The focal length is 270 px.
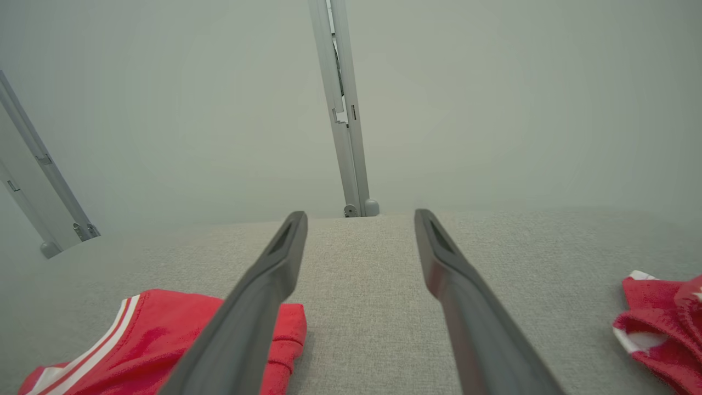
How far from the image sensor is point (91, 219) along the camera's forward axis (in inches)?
38.22

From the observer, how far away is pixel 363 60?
2.035 feet

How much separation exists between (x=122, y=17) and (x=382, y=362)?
949 mm

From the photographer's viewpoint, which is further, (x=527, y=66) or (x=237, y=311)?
(x=527, y=66)

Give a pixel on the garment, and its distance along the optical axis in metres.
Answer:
(148, 329), 0.248 metres

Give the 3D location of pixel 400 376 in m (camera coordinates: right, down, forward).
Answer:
(0.039, 0.138, 0.207)

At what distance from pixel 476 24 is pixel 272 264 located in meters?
0.665

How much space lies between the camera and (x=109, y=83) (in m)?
0.732

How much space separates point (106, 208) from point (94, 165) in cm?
16.5

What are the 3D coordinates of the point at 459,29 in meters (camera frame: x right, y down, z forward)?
(0.231, -0.350, 0.561)

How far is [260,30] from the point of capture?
619 mm

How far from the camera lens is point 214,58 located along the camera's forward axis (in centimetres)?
66.1

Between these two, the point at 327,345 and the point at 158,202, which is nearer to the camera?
the point at 327,345

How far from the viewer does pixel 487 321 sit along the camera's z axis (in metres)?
0.064

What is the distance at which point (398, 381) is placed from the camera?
204 millimetres

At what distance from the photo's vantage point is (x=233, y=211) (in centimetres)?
85.1

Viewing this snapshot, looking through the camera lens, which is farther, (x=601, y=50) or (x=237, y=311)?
(x=601, y=50)

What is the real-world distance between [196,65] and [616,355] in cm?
88.4
